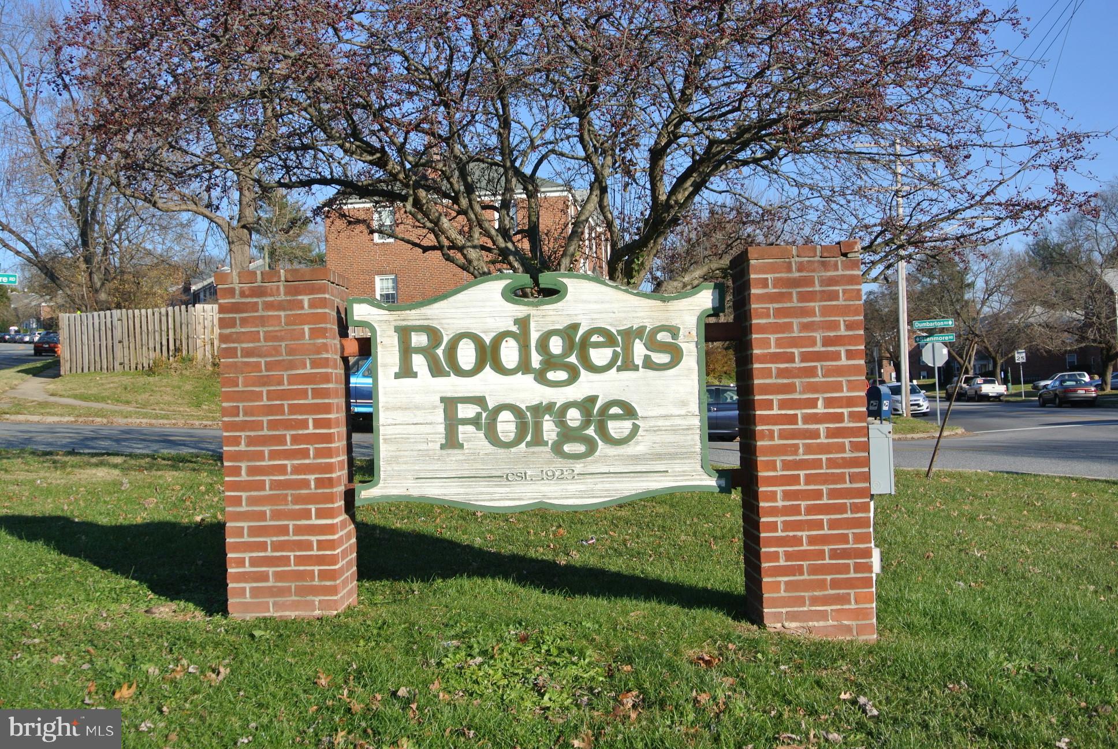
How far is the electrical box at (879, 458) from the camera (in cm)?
548.0
